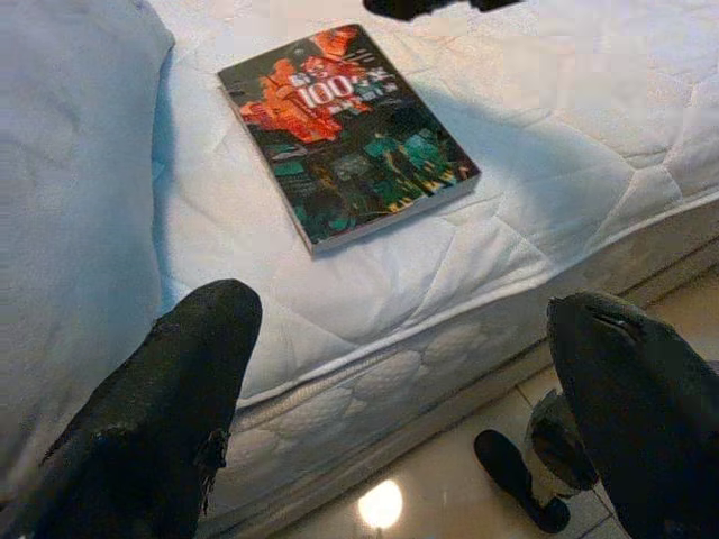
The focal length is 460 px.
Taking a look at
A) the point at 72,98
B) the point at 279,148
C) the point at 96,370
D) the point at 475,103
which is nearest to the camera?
the point at 96,370

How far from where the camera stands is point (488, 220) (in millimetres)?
374

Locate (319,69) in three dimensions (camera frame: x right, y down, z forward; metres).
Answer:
(-0.039, -0.176, 0.403)

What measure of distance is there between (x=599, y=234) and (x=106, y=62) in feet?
1.369

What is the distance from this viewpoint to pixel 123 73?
310 mm

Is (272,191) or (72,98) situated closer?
(72,98)

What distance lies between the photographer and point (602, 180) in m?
0.419

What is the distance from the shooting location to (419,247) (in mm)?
356

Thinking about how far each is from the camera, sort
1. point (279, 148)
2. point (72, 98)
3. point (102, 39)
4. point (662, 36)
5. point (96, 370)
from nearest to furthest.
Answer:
point (96, 370) < point (72, 98) < point (102, 39) < point (279, 148) < point (662, 36)

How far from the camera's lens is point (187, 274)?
32.0cm

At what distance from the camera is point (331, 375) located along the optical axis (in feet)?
1.173

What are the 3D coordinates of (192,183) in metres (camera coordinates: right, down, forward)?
(-0.134, -0.067, 0.358)

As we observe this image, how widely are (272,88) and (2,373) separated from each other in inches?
11.76

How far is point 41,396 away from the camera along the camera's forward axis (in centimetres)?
18.6

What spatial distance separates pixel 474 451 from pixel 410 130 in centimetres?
66.1

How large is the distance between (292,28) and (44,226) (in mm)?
369

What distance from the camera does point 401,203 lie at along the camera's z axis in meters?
0.338

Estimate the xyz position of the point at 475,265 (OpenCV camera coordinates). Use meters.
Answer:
(0.090, -0.003, 0.371)

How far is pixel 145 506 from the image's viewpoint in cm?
6.2

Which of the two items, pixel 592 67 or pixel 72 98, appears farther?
pixel 592 67

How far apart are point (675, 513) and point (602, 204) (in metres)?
0.409

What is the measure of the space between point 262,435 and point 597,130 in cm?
39.7
